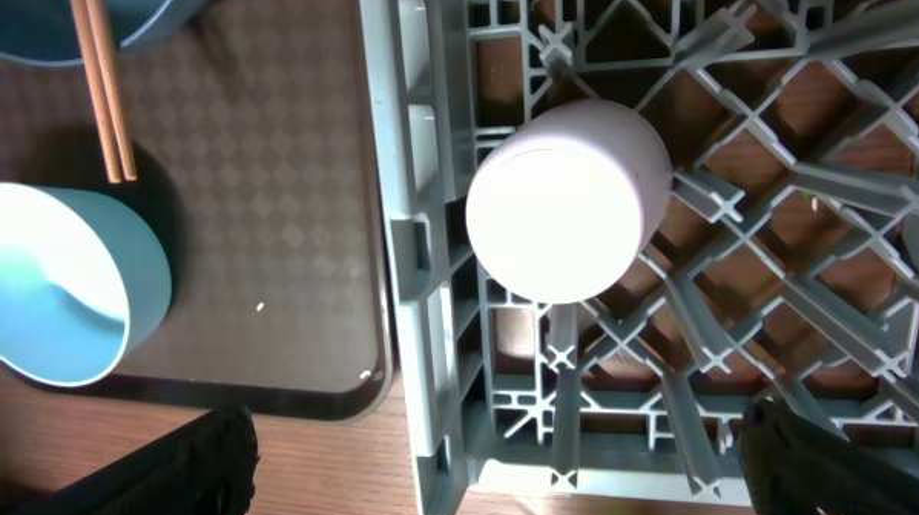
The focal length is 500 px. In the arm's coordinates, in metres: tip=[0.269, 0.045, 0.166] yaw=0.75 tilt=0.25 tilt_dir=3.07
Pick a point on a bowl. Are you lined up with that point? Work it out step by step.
Bowl: pixel (83, 259)
Spot straight below the gripper: (545, 246)
Offset right in the image: about -0.296 m
Offset up in the image: about -0.023 m
Image right, in the arm's axes = (cos(yaw), sin(yaw)) = (cos(0.75), sin(0.75)) = (0.732, 0.682)
Image up, in the arm's axes = (-sin(yaw), cos(yaw)) = (-0.682, 0.732)
Move = offset right * image right + offset up * image up = -0.296 * (0.732, 0.682) + (-0.023) * (-0.682, 0.732) = (-0.201, -0.219) m
Goal = tip + move = (0.269, 0.045) + (-0.201, -0.219) = (0.068, -0.174) m
Distance to move = sqrt((-0.201)^2 + (-0.219)^2) = 0.297 m
Lined up (within 0.02 m)? 0.297 >= 0.02, so no
